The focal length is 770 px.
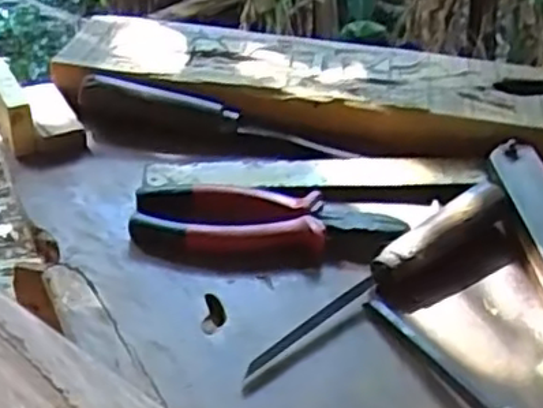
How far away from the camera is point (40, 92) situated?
63.0cm

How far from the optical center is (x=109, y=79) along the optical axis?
63.8 centimetres

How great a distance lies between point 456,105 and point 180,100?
223mm

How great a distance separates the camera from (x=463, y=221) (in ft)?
1.75

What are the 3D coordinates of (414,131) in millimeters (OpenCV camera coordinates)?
(113, -57, 618)

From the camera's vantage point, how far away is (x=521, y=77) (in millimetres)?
673

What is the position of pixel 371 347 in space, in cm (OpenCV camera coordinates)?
(6.0, 8.6, 46.4)

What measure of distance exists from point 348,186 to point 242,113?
0.11 m

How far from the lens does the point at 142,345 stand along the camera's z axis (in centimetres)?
45.7

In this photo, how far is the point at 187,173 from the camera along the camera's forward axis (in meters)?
0.58

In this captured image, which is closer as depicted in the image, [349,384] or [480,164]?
[349,384]

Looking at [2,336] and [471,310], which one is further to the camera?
[471,310]

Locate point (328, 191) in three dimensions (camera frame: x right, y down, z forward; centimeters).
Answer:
(4.2, -0.9, 57.3)

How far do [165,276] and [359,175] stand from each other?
17.6cm

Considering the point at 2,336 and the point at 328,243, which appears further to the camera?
the point at 328,243

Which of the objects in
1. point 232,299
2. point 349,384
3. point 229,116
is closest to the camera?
point 349,384

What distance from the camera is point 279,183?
58.2cm

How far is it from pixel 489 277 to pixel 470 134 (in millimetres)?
139

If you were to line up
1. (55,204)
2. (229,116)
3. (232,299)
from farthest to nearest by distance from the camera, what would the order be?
1. (229,116)
2. (55,204)
3. (232,299)

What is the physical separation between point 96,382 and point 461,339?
219mm

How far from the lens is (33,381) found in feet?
1.36

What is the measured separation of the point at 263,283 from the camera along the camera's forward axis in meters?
0.51

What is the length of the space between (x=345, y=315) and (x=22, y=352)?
193 mm
